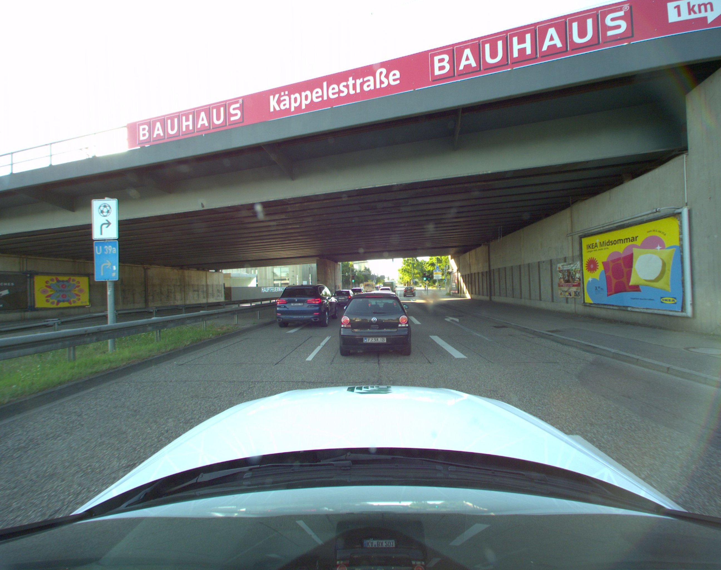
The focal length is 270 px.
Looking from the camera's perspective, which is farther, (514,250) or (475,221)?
(514,250)

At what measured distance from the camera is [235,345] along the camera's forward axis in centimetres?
754

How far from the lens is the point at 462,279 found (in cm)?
2948

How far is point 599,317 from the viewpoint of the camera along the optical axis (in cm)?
997

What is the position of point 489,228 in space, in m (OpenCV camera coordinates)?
(8.27, -3.58, 17.97)

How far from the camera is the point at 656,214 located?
7.58 m

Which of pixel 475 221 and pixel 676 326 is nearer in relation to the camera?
pixel 676 326

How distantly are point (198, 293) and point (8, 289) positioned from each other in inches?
734

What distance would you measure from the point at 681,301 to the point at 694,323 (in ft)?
1.91

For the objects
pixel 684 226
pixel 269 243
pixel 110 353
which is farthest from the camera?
pixel 269 243

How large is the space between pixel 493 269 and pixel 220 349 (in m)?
19.0

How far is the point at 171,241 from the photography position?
59.6ft

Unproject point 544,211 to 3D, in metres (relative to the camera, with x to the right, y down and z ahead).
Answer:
(9.20, -3.63, 13.91)

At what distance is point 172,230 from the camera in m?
14.8

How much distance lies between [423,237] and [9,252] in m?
30.1

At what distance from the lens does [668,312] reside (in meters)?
7.26

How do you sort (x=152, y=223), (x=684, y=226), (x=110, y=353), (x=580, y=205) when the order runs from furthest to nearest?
(x=152, y=223) > (x=580, y=205) > (x=684, y=226) > (x=110, y=353)

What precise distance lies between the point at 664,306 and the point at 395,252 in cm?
2215

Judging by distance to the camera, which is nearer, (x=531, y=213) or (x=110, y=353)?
(x=110, y=353)

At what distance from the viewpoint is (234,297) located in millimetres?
47058

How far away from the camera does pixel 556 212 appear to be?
44.8 ft

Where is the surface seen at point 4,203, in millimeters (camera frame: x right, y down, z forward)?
(-18543, -4025, 13867)

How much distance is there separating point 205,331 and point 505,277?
57.6ft
